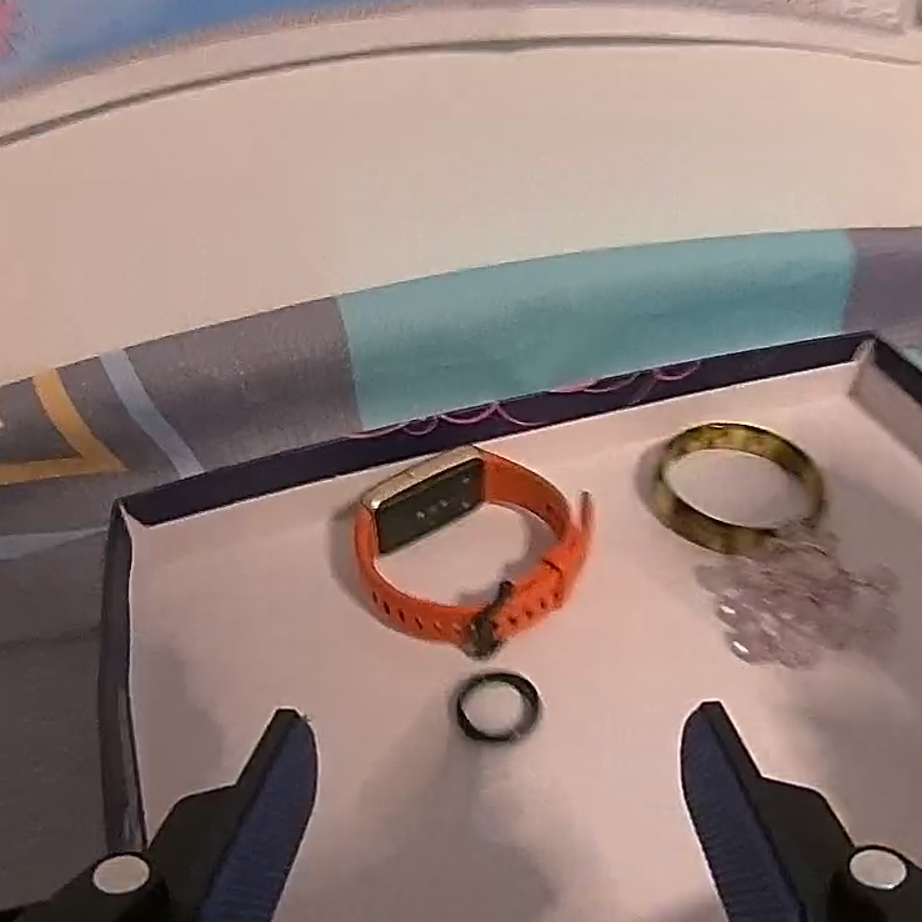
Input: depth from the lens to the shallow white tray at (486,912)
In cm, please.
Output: 15.8 cm
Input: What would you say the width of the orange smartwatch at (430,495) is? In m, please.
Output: 0.066 m
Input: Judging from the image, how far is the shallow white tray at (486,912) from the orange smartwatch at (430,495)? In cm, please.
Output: 12.5 cm
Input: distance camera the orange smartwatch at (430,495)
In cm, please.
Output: 23.5 cm
